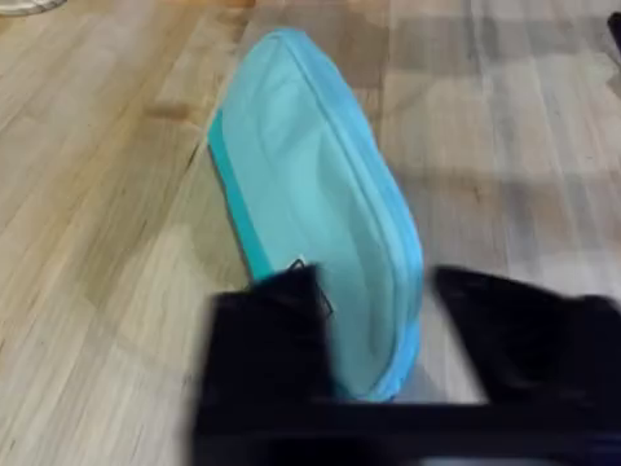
The front-to-back separation from the spot at x=162, y=421 back to the spot at x=227, y=167 is 7 cm.
Along the camera's viewing axis, the spot at x=25, y=89 is 35 cm out.
In the real scene, the spot at x=403, y=121 and the spot at x=162, y=421 are separated by 30 cm, point to point.
Along the camera's viewing axis, the spot at x=403, y=121 is 40 cm out.
The depth of the spot at x=371, y=75 is 43 cm.
